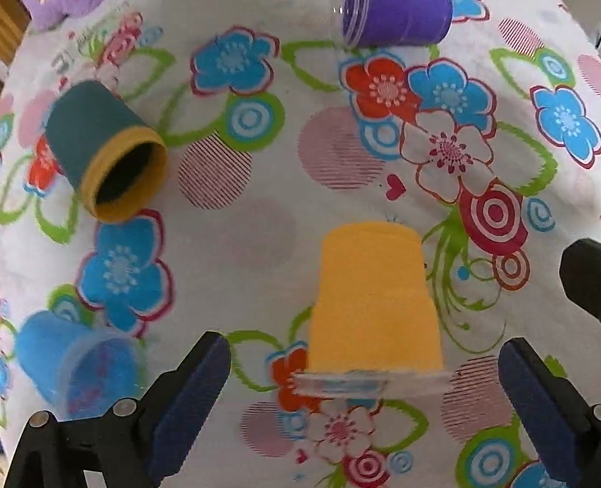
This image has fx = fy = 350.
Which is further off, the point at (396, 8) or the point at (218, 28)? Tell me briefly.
The point at (218, 28), I'd say.
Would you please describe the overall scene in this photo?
Several colourful cups are spread out on a surface covered with a bright pattern of flowers, circles and hearts. Some of the cups are lying on their sides, while one stands upside down between the dark fingers of a gripper.
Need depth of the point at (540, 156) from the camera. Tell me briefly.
Estimated at 21.4 cm.
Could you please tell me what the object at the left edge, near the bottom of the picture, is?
It is a translucent blue plastic cup lying on its side.
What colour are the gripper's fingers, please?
Black and dark grey
